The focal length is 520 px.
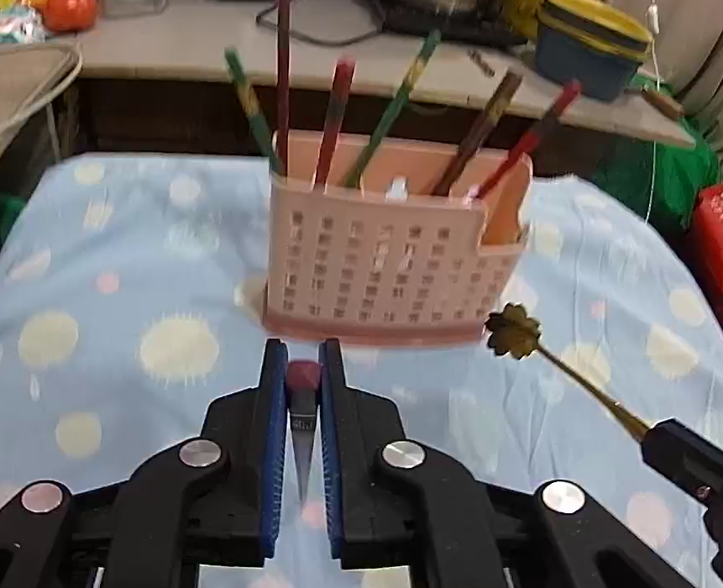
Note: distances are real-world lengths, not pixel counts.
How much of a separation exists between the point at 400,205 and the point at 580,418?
239mm

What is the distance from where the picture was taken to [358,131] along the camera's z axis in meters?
0.843

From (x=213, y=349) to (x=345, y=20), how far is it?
71.5 cm

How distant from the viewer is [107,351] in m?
0.359

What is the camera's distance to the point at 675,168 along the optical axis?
37.22 inches

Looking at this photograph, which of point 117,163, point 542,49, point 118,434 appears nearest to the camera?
point 118,434

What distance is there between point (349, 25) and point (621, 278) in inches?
24.97

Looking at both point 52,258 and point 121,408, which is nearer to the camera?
point 121,408

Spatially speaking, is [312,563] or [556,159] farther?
[556,159]

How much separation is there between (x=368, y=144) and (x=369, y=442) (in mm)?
287

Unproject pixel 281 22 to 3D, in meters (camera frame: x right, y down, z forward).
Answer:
(-0.048, -0.171, 0.292)

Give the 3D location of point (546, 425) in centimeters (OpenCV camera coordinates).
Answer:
(14.7, 10.7, 38.6)

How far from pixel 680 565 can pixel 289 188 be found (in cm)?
40.8

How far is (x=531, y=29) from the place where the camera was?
0.944 m

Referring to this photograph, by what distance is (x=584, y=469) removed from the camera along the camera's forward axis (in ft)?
1.185

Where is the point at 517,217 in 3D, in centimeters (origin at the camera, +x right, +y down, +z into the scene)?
(12.1, -5.6, 38.3)

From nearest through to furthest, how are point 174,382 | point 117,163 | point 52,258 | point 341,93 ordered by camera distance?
point 341,93 < point 174,382 < point 52,258 < point 117,163

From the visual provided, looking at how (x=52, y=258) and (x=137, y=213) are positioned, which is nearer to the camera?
(x=52, y=258)

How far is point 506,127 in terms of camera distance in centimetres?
89.9

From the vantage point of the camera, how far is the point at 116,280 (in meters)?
0.403

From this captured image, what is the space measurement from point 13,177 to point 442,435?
2.388 feet

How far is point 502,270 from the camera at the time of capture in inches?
14.75

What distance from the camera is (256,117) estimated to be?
277 mm
